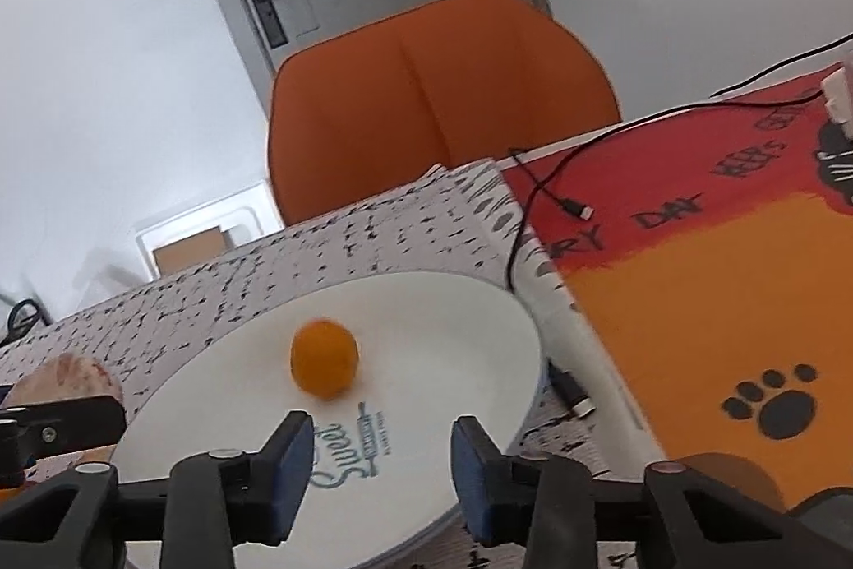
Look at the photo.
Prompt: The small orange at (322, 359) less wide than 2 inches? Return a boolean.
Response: True

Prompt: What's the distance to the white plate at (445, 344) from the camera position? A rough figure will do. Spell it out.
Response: Twelve inches

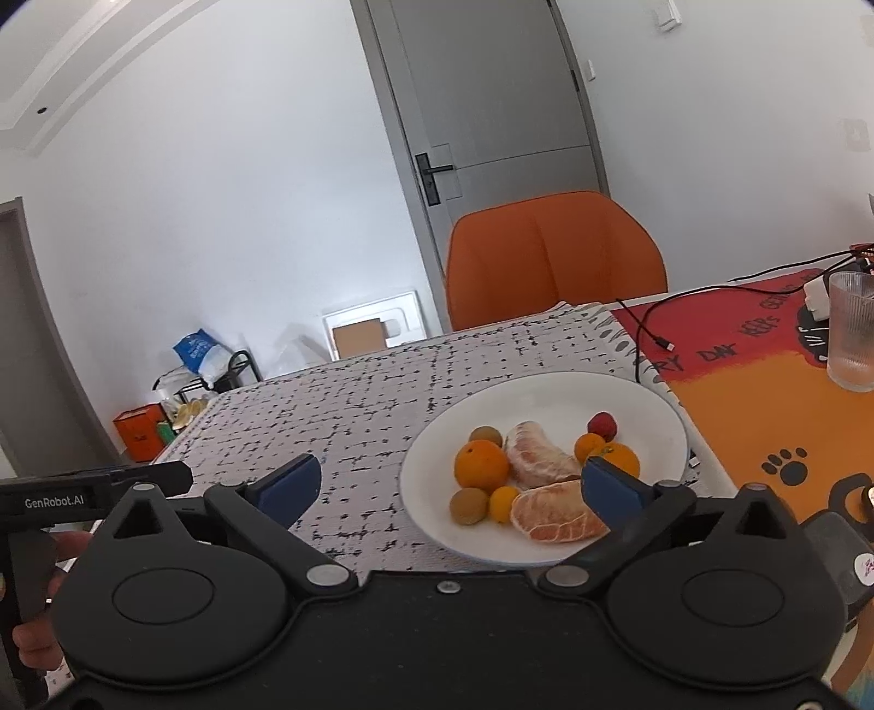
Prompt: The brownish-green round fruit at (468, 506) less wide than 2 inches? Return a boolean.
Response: True

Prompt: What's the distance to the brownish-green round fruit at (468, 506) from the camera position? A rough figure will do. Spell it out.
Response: Ten inches

